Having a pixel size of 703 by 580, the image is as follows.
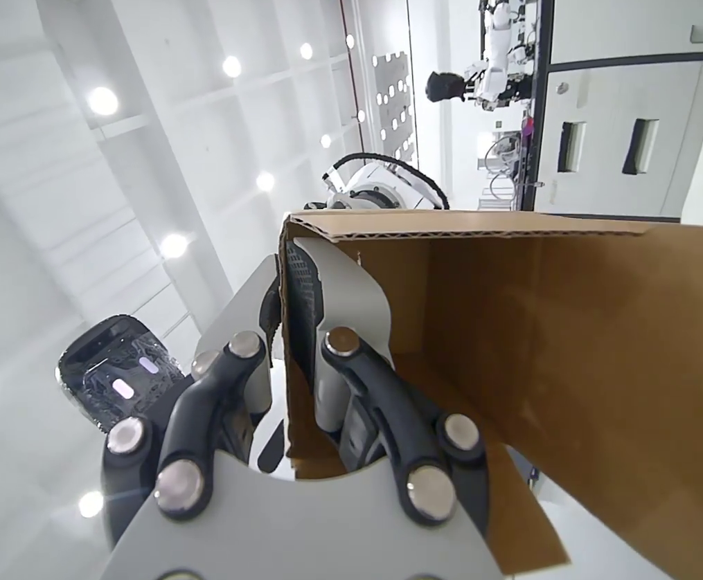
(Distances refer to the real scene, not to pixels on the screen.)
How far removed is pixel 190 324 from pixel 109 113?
307.8cm

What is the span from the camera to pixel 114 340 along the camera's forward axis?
512mm

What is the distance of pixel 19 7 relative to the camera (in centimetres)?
293.3

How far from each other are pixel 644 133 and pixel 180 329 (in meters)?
5.11

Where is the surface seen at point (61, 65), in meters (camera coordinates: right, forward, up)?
(-3.671, 3.510, 2.840)

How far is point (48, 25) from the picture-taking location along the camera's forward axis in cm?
334.7

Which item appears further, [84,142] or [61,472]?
[61,472]

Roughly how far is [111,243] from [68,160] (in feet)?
3.59

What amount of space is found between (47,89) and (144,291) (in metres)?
2.67

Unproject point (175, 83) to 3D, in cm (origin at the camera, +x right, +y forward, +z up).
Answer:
(-246.7, 418.4, 287.8)

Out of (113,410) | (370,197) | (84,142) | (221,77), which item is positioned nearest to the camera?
(370,197)

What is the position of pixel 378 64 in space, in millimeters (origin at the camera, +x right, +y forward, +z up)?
(545, 6460, 4558)

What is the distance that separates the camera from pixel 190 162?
14.328 ft

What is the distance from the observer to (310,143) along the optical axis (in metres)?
6.22

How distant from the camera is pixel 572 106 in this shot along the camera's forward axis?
747 mm

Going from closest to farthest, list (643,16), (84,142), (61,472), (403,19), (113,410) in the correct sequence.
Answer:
(113,410)
(643,16)
(84,142)
(61,472)
(403,19)

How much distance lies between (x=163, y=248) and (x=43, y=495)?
3575 millimetres

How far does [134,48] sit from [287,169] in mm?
2842

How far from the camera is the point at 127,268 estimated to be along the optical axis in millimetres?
4029

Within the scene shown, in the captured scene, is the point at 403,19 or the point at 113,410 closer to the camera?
the point at 113,410

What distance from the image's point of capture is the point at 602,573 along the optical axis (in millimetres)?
327

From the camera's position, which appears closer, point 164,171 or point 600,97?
point 600,97

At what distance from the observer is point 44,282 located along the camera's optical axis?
3.73m
